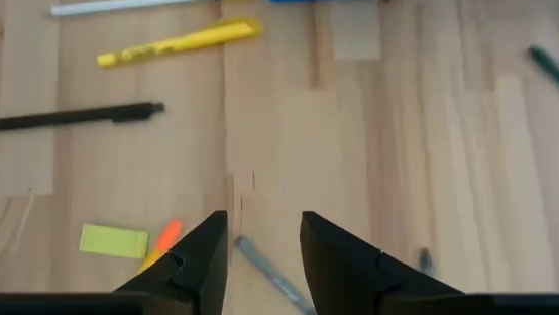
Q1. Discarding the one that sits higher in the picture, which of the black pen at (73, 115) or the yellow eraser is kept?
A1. The yellow eraser

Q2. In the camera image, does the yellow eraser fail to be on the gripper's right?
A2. Yes

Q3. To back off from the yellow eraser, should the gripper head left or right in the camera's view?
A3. Right

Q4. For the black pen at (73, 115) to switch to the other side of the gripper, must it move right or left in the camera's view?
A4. Right

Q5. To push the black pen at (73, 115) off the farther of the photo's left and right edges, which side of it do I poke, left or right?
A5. Left

